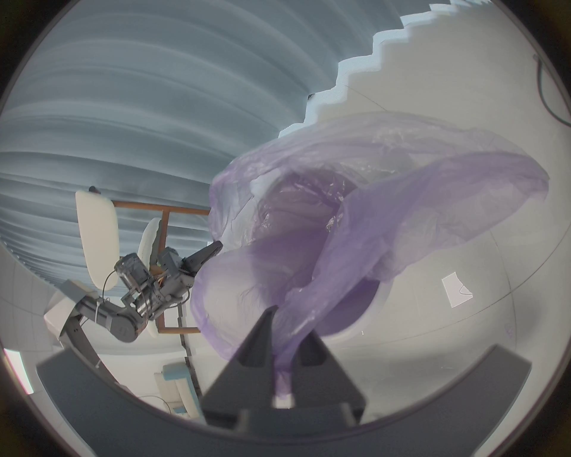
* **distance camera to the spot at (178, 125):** 39.4 cm
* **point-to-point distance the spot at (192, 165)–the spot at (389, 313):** 84.3 cm
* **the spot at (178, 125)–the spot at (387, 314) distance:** 81.5 cm
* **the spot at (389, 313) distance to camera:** 28.4 cm
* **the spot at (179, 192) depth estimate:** 65.7 cm
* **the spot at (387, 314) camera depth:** 28.8 cm
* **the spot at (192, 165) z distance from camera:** 57.5 cm
